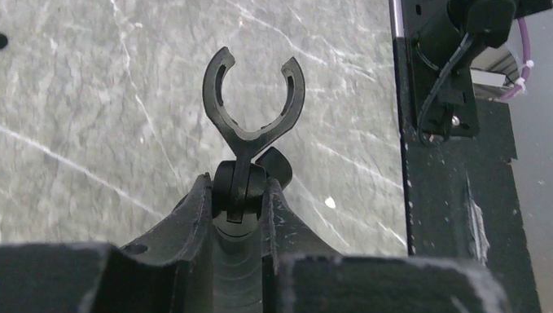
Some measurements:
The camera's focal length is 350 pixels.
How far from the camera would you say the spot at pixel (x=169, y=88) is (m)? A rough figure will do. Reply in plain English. Looks like 0.34m.
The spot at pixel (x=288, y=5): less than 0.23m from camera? Nope.
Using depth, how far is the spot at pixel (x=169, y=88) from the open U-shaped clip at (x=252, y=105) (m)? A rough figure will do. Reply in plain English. I'd say 0.08m.
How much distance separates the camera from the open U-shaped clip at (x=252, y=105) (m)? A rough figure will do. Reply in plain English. About 0.35m from the camera.
